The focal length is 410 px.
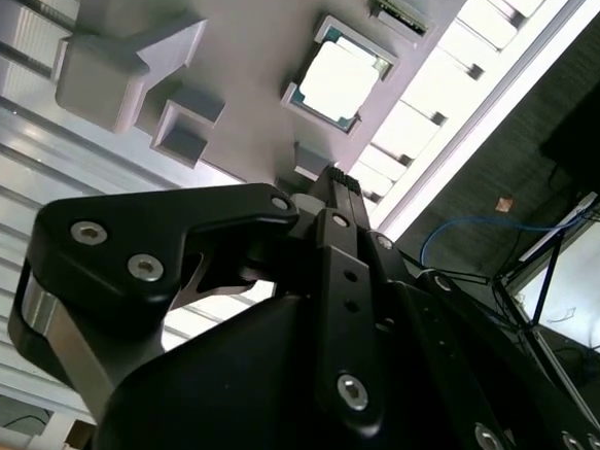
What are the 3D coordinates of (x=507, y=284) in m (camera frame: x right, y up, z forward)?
(0.685, -0.197, 1.343)

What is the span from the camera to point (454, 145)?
0.32 meters

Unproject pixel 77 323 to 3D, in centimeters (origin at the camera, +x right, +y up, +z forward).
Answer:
(-4.0, -1.8, 7.2)

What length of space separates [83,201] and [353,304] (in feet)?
0.20

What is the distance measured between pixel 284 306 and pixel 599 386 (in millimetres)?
2061

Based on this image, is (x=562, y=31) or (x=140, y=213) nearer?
(x=140, y=213)

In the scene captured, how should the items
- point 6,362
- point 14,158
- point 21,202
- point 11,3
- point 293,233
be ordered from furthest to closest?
point 6,362, point 21,202, point 14,158, point 11,3, point 293,233

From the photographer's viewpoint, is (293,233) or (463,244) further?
(463,244)

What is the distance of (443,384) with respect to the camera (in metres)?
0.07

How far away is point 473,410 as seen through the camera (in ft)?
0.24

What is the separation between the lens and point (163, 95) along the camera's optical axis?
0.29 meters

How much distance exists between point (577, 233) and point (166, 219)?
1.41 metres

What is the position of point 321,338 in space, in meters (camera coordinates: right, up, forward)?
(0.004, -0.020, 0.074)

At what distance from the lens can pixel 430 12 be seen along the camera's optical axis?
262mm

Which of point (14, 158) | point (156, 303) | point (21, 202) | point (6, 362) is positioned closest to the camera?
point (156, 303)

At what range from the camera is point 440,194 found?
1.32 meters

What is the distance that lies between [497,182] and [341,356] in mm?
1380

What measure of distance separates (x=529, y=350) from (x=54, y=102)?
123.9 centimetres

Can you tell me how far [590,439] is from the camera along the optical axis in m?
0.08

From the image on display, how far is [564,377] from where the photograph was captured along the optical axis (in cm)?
107.8

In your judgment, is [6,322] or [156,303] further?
[6,322]

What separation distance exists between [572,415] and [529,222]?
1456 millimetres

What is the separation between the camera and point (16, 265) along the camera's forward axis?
1.256 ft
